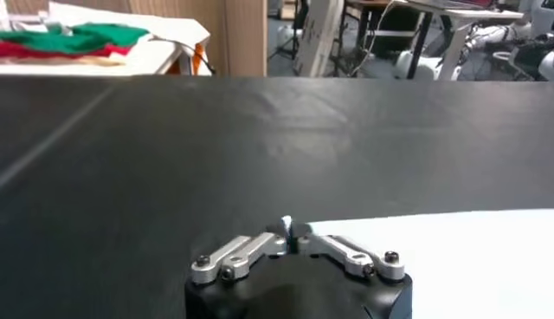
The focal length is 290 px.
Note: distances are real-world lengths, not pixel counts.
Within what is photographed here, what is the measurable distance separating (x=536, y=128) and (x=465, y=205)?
0.776ft

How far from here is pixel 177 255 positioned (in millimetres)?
213

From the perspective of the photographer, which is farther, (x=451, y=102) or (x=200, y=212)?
(x=451, y=102)

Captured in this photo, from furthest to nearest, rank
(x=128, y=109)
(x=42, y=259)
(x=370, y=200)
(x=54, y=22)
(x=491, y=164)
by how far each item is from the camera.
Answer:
(x=54, y=22), (x=128, y=109), (x=491, y=164), (x=370, y=200), (x=42, y=259)

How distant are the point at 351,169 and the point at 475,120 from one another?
23.6 centimetres

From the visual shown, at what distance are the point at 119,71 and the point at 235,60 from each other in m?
1.270

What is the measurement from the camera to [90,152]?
1.036 feet

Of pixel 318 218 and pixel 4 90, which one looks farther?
pixel 4 90

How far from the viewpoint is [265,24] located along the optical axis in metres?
1.296

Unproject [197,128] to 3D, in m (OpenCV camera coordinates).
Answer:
(-0.103, -0.040, 0.364)

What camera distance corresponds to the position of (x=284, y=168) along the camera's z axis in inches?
11.88

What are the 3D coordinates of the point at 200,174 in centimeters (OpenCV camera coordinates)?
(-7.9, 1.5, 29.0)

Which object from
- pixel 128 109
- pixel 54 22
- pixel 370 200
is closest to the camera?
pixel 370 200

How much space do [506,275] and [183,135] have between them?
1.107 ft

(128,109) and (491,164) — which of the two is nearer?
(491,164)

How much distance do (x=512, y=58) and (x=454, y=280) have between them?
213.3cm

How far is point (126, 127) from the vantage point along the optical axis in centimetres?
36.1

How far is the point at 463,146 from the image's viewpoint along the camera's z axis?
34.7 cm

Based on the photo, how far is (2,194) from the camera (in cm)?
26.0

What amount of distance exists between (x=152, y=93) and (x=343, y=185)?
33.9 cm

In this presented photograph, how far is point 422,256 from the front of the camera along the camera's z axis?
22.7 centimetres

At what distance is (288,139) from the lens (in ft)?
1.148

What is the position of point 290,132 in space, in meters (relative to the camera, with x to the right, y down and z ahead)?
(0.016, -0.036, 0.362)
